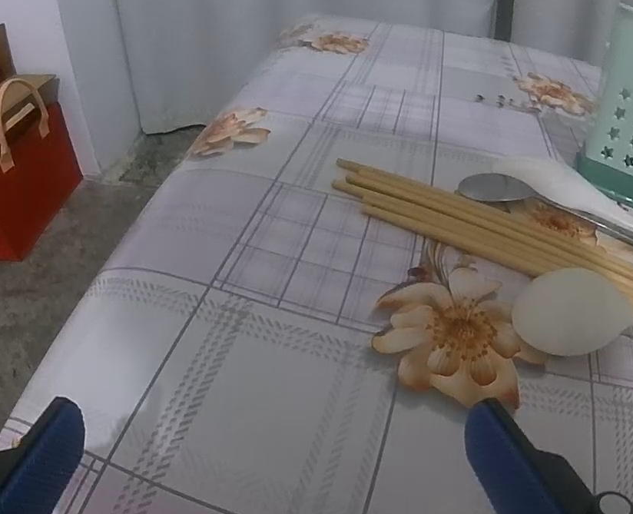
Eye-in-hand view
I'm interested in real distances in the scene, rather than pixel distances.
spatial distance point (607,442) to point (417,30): 60.0 centimeters.
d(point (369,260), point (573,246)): 13.2 centimeters.
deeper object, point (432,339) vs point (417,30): Point (417,30).
